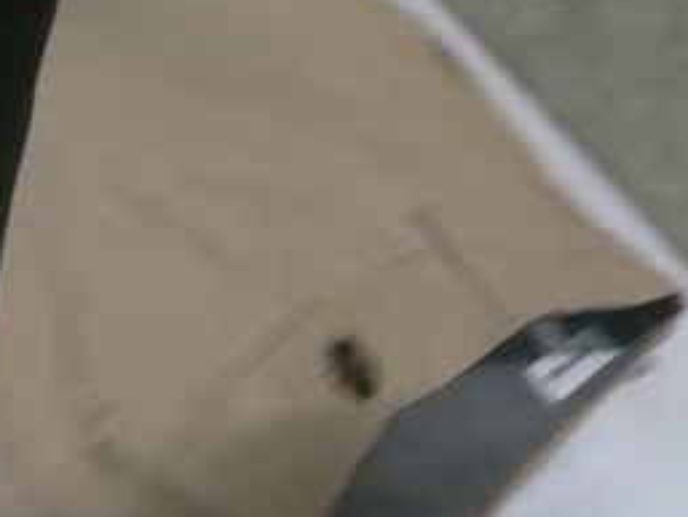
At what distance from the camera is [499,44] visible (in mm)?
667

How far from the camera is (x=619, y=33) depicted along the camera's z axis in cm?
61.4

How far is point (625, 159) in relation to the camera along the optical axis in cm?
61.7

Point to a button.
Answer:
(346, 365)

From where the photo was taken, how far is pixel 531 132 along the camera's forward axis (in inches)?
24.47
